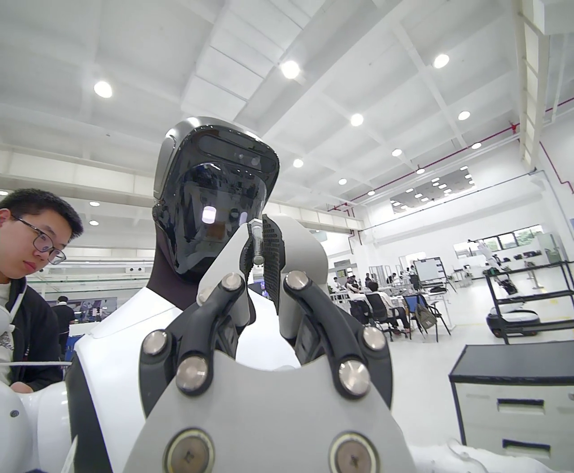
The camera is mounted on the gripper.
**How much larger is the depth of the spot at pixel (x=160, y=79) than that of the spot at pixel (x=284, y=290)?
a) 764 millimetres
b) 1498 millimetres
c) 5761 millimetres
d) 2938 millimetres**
d) 2938 millimetres

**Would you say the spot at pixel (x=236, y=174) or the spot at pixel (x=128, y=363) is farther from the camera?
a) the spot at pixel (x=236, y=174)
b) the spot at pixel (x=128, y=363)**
a) the spot at pixel (x=236, y=174)

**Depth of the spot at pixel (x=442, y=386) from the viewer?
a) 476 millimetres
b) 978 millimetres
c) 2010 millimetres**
c) 2010 millimetres

